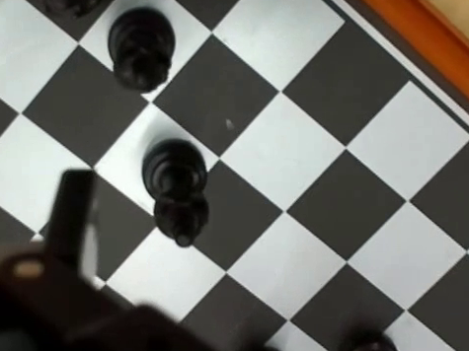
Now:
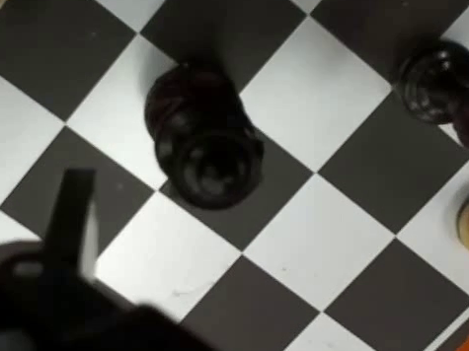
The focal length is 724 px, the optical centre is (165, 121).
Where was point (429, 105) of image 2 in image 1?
out of view
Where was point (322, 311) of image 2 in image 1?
out of view
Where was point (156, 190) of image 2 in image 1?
out of view
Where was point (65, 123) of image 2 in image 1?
out of view
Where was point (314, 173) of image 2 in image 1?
out of view
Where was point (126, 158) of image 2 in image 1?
out of view
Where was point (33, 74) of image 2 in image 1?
out of view
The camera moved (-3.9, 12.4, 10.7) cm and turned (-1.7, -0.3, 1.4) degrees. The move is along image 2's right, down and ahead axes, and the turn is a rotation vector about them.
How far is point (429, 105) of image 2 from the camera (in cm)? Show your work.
Match in image 1: out of view, so can't triangulate
Estimated depth: about 23.4 cm
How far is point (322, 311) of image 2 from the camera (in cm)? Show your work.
Match in image 1: out of view, so can't triangulate
Estimated depth: about 27.1 cm
